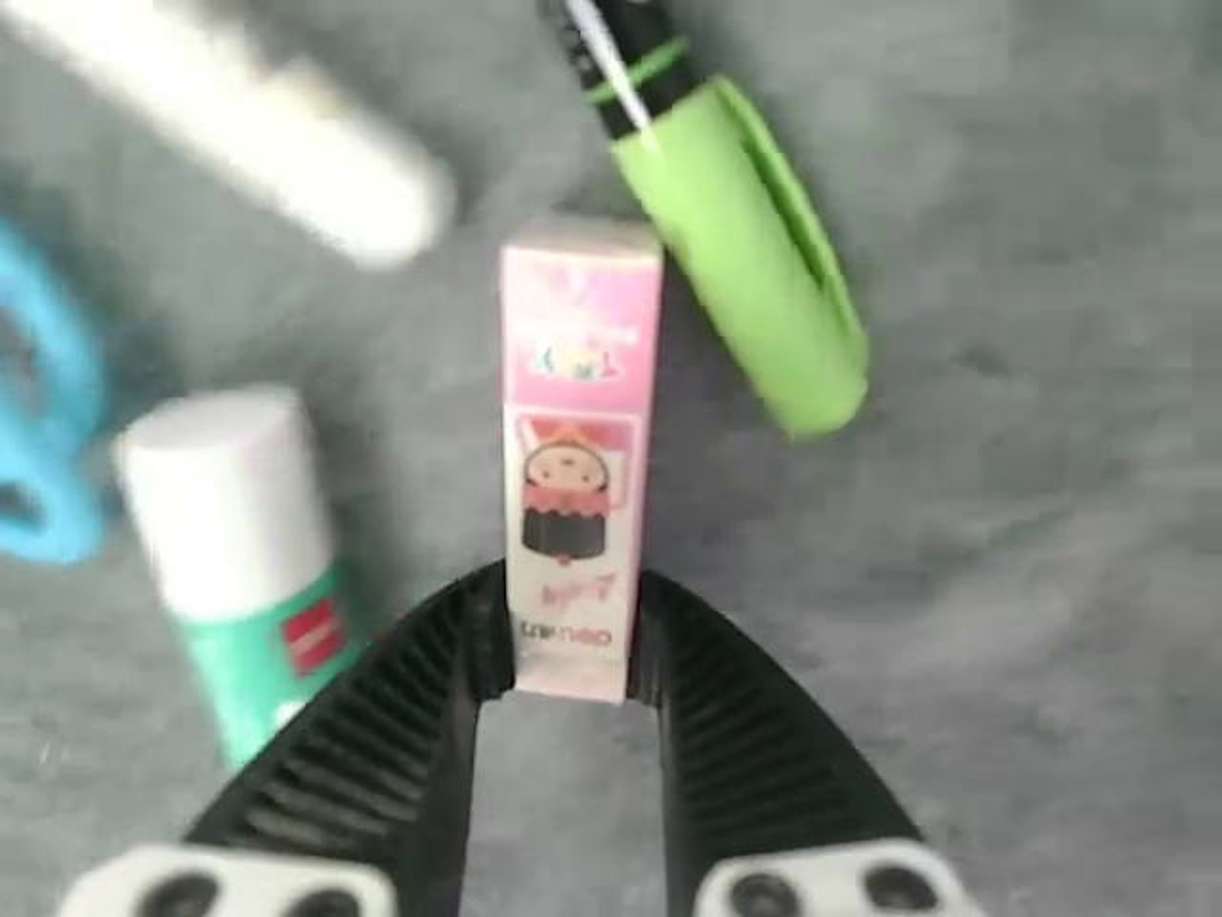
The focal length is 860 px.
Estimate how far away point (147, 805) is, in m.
0.15
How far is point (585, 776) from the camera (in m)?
0.14
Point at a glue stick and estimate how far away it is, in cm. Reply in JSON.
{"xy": [239, 537], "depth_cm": 10.9}
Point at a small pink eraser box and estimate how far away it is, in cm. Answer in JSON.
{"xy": [577, 518], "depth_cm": 10.6}
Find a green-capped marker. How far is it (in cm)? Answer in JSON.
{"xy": [755, 251], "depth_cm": 9.8}
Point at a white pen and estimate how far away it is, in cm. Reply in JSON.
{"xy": [231, 125], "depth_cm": 9.2}
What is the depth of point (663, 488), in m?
0.12
